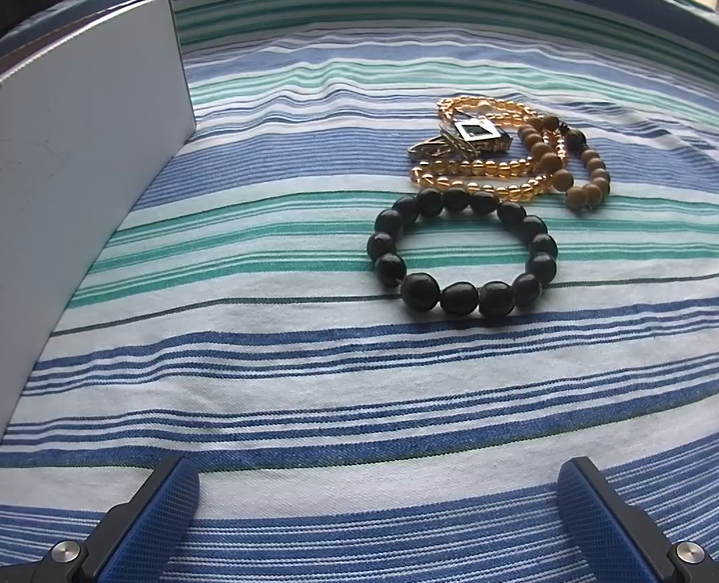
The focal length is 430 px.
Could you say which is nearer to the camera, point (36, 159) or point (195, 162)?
point (36, 159)

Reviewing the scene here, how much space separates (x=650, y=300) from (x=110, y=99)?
26.0 cm

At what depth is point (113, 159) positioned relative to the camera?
0.585 feet

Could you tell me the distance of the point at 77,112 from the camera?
0.477 ft

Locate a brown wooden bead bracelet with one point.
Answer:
(584, 181)

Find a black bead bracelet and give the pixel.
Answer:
(466, 257)

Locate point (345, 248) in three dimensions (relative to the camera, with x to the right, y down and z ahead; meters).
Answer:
(-0.006, -0.017, 0.166)

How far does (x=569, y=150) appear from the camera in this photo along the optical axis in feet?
0.744

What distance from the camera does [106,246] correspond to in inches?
7.06

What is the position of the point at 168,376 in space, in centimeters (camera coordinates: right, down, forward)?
(-6.3, 2.6, 12.7)

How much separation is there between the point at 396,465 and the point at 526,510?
39 millimetres

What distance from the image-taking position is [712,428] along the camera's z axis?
4.15 inches

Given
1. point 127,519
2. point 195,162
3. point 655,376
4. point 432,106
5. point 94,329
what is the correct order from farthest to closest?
point 432,106
point 195,162
point 94,329
point 655,376
point 127,519

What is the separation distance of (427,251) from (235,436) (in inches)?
3.89

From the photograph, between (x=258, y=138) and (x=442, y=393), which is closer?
(x=442, y=393)

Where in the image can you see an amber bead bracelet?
(484, 171)

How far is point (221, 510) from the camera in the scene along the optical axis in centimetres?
9.9

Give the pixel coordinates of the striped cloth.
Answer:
(380, 408)

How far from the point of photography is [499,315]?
140 mm

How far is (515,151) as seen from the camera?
215 millimetres
